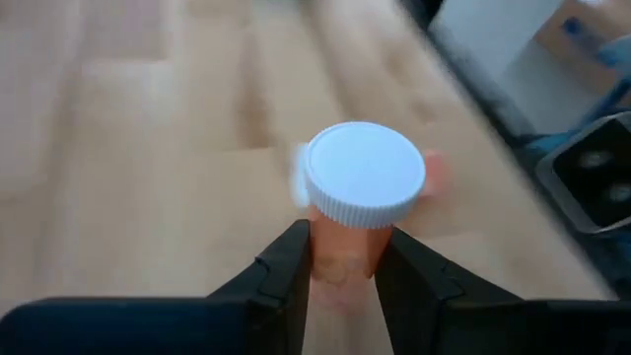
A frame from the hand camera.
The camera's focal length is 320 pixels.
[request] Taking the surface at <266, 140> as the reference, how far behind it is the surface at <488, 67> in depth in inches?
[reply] 73.0 in
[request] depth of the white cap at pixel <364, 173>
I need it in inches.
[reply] 2.8 in
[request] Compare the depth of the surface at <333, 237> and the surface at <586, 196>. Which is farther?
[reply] the surface at <586, 196>
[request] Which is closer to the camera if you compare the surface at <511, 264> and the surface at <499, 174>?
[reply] the surface at <511, 264>
